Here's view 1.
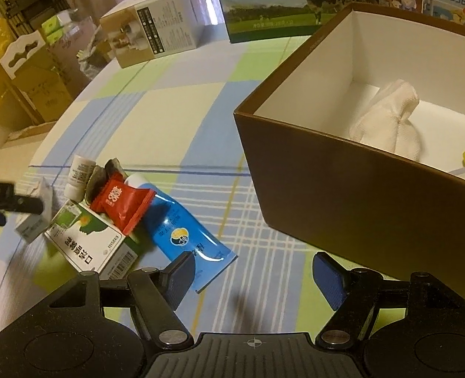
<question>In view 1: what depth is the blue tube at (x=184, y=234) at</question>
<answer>Estimated at 9.6 inches.</answer>
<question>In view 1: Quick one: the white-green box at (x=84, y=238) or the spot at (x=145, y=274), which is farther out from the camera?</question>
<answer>The white-green box at (x=84, y=238) is deeper.</answer>
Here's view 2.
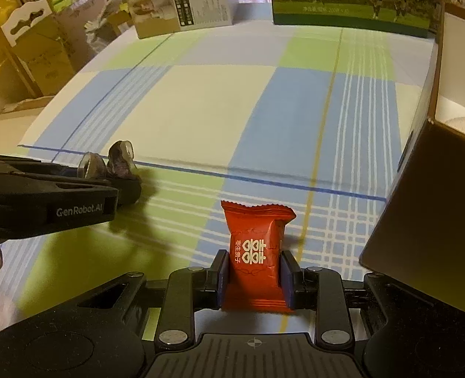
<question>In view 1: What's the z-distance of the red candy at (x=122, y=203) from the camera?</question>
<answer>It's about 9.3 inches away.</answer>
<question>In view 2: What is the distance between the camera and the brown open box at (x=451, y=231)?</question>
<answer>Somewhere near 3.6 inches.</answer>
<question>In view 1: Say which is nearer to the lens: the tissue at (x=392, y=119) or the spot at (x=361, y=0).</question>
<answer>Looks like the tissue at (x=392, y=119).</answer>
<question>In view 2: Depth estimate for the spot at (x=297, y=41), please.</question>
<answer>14.0 inches, roughly.</answer>
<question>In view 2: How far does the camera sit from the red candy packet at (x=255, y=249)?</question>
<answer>Looks like 5.3 inches.</answer>
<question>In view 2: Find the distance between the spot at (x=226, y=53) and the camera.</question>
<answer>That's 14.0 inches.</answer>
